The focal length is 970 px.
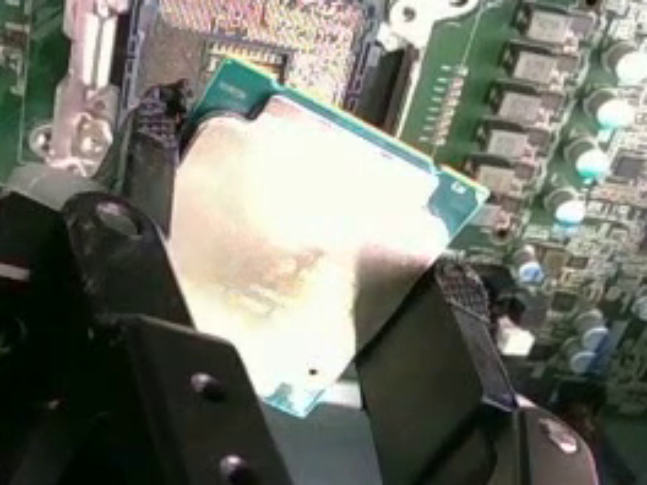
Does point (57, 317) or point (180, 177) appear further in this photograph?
point (180, 177)

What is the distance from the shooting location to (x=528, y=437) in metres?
0.12

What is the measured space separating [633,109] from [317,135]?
14.6 cm

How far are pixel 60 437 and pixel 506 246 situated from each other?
0.20 meters

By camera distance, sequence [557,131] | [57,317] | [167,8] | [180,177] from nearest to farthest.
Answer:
1. [57,317]
2. [180,177]
3. [167,8]
4. [557,131]

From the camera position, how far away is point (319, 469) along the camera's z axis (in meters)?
0.27

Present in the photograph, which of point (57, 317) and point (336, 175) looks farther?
point (336, 175)

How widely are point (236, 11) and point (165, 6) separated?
17 mm

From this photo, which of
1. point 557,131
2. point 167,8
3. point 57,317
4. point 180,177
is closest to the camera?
point 57,317

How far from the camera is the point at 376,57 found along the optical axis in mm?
243

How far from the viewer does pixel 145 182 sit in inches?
5.29

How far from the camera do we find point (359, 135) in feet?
0.46

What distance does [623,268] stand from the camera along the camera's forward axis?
0.935ft

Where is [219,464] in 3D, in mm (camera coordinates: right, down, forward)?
(-9, 18, 78)

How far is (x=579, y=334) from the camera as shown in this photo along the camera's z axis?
295 millimetres

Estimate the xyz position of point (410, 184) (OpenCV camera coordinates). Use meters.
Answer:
(0.012, -0.008, 0.144)

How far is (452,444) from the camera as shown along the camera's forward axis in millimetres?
129

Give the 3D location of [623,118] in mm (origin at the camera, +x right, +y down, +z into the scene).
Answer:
(74, -31, 253)

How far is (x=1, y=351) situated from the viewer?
0.352 feet

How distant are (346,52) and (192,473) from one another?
0.18m

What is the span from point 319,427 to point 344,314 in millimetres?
136

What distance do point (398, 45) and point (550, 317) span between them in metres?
0.10

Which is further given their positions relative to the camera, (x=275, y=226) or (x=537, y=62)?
(x=537, y=62)
